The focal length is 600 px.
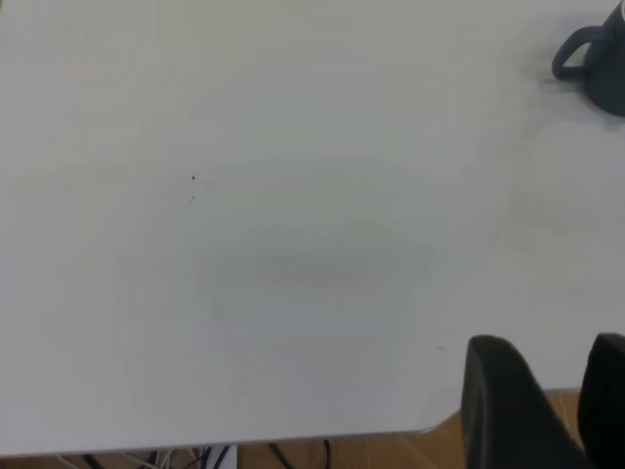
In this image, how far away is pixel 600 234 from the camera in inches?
20.27

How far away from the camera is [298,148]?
563mm

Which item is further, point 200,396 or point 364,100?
point 364,100

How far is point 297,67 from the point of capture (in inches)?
23.86

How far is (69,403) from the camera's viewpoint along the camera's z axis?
0.466m

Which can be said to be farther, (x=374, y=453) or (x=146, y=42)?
(x=374, y=453)

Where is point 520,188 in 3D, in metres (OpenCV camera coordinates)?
(0.179, -0.048, 0.538)

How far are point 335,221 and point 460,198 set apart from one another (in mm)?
113

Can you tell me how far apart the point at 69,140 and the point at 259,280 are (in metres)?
0.238

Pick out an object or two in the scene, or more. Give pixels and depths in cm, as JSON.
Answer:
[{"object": "cup", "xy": [596, 63], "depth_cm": 54.9}]

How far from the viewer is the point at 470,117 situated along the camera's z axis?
0.573 meters

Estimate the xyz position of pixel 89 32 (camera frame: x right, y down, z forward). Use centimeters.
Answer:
(-24.1, -21.9, 63.4)

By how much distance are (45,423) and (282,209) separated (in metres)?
0.254

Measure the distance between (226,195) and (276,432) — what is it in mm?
213

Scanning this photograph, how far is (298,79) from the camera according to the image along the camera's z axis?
599mm

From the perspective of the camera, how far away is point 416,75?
1.958 feet

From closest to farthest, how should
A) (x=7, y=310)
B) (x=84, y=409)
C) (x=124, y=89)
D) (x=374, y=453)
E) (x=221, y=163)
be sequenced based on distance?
1. (x=84, y=409)
2. (x=7, y=310)
3. (x=221, y=163)
4. (x=124, y=89)
5. (x=374, y=453)

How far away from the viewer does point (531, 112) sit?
57.3cm
